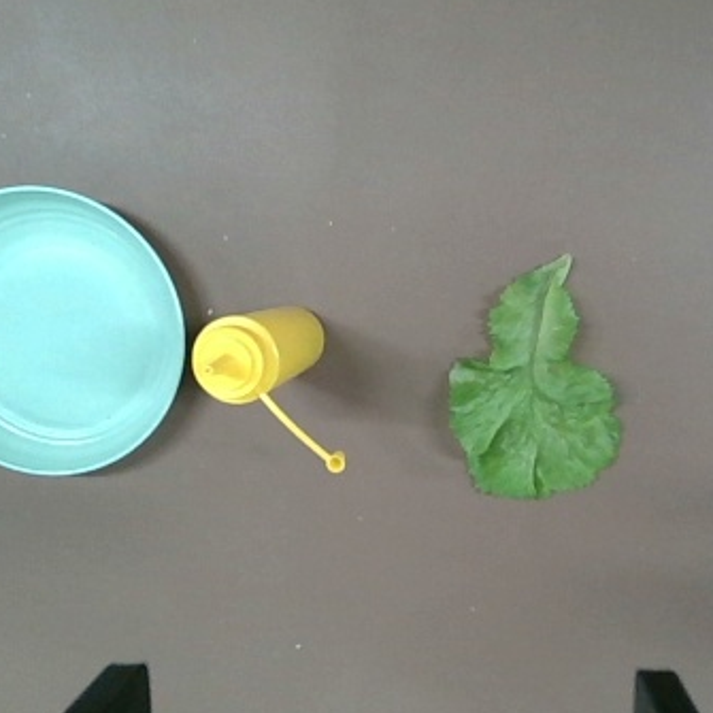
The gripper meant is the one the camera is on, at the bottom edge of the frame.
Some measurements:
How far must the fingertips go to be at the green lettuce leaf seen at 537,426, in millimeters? 419 mm.
